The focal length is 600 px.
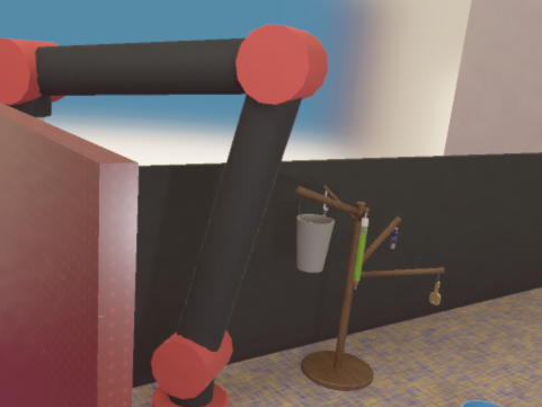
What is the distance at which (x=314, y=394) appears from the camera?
3.816ft

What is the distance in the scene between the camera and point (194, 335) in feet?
3.186

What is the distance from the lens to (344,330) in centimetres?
122.6

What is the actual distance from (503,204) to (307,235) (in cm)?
96.2

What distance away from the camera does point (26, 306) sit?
417 mm

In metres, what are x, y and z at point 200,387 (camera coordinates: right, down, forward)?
(-0.117, 0.302, 0.968)

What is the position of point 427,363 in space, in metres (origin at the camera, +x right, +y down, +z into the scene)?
(0.349, 0.357, 1.342)

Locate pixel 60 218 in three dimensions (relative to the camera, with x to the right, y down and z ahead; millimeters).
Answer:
(-120, 8, 336)

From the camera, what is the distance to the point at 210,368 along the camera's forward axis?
97.2cm

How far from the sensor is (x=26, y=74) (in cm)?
95.1

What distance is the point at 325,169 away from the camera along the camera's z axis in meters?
1.382

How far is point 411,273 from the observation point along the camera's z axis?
3.799 feet

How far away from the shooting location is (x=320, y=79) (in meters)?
0.902
